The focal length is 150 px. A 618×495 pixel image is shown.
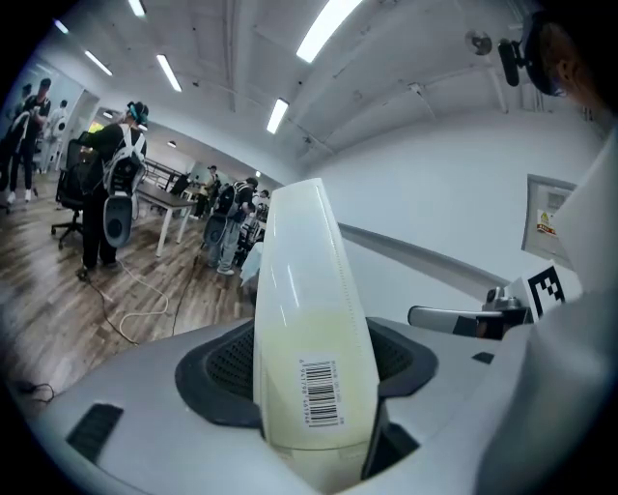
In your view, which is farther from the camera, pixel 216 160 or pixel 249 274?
pixel 216 160

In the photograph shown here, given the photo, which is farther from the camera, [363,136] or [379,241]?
[363,136]

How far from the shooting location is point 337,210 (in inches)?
83.98

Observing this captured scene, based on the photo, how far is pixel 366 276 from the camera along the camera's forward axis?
4.770 ft

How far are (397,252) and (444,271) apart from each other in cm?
45.5

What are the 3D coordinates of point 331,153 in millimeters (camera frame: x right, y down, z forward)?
(505, -2132, 3008)

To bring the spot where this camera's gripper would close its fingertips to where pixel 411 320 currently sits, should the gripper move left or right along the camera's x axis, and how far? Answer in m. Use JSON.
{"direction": "right", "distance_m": 0.110}

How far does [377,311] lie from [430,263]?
0.622 metres

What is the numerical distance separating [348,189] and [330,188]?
0.555 metres

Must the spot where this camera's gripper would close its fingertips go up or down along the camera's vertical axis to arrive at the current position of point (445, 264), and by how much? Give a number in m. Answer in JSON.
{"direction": "down", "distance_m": 0.085}

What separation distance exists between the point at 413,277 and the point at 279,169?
4402 millimetres

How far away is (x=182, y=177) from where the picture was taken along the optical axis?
2.615 metres

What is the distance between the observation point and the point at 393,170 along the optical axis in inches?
56.76

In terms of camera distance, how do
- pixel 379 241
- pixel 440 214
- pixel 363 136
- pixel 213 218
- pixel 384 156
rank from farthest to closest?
pixel 363 136 > pixel 213 218 > pixel 384 156 > pixel 379 241 > pixel 440 214

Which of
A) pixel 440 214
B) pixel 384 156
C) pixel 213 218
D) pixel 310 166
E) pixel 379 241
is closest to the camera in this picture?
pixel 440 214

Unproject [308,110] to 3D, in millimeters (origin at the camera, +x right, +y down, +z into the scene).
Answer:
(-22, -2655, 2258)

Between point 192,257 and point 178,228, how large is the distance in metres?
1.298

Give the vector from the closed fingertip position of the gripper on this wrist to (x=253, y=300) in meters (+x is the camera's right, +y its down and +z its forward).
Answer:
(-0.780, 0.692, 1.759)

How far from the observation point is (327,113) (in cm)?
215.2

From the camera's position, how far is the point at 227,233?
1971 mm

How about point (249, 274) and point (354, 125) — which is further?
point (354, 125)

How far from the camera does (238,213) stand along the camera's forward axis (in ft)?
6.548

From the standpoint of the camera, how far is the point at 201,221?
382.5 cm

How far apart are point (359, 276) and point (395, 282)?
42.0 centimetres

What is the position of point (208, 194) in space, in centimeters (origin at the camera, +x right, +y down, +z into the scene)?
(-311.6, -157.4, 382.8)

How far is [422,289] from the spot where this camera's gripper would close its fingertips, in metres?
1.238

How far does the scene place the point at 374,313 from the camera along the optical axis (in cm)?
121.6
